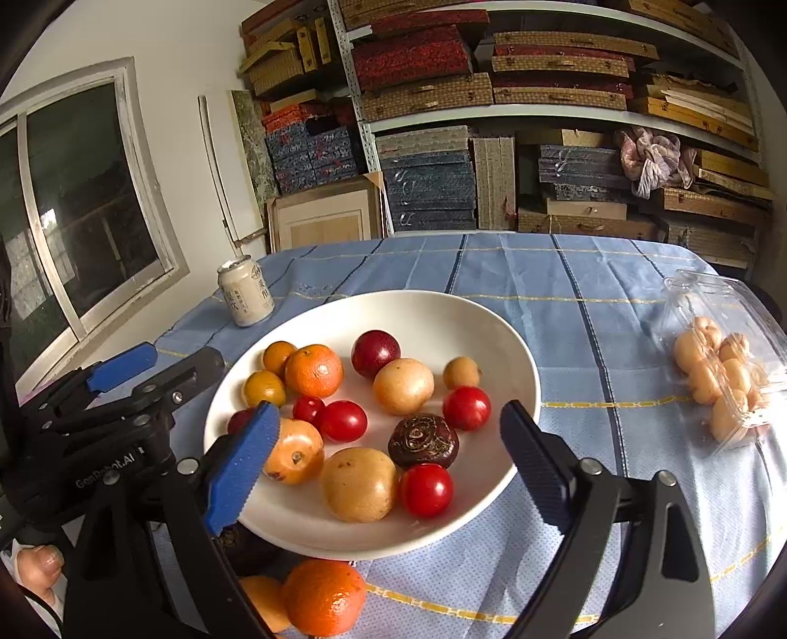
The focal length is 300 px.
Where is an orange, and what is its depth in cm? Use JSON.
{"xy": [313, 371], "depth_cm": 22.8}
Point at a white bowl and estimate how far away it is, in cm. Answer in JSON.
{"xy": [436, 327], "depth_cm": 28.7}
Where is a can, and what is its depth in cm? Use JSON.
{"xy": [244, 289], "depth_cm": 37.4}
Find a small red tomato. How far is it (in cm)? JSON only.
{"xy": [427, 484], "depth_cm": 13.7}
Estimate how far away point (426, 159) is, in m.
1.12
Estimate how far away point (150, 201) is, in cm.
96.5
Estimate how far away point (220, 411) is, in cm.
22.0
